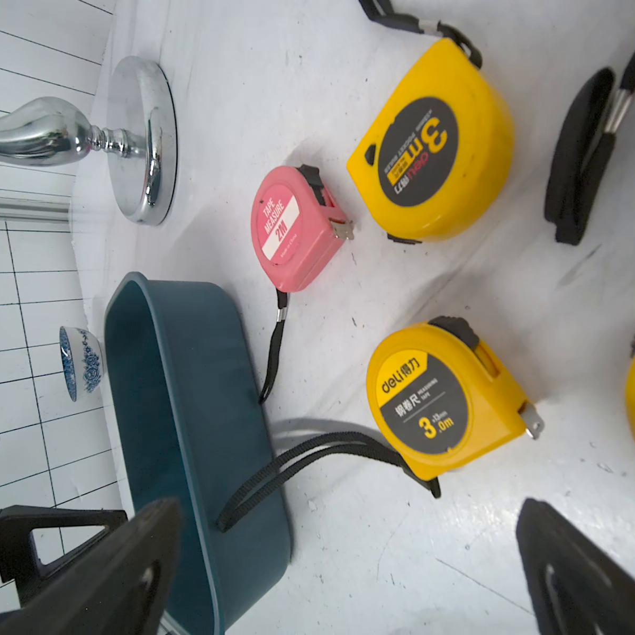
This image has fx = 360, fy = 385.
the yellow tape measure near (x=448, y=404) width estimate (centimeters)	5.7
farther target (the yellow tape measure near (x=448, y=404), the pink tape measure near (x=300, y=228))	pink tape measure
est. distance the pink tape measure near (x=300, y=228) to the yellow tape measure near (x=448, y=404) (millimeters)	111
